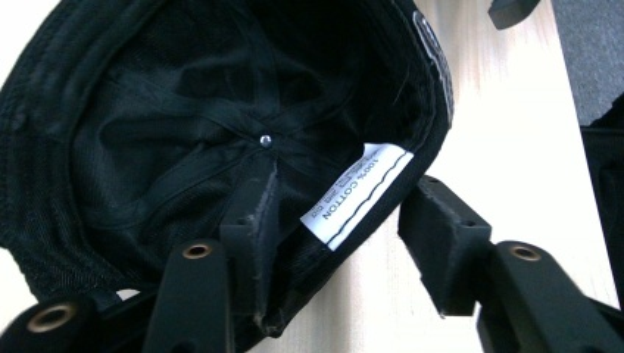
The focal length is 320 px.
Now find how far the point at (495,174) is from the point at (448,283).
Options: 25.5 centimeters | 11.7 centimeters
11.7 centimeters
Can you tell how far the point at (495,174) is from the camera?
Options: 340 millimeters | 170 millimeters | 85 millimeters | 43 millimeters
170 millimeters
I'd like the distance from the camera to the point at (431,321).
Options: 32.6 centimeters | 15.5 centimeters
15.5 centimeters
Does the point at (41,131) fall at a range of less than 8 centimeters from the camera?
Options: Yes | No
No
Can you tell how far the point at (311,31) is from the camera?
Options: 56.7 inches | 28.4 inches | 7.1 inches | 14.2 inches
7.1 inches
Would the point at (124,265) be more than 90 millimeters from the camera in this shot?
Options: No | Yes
Yes
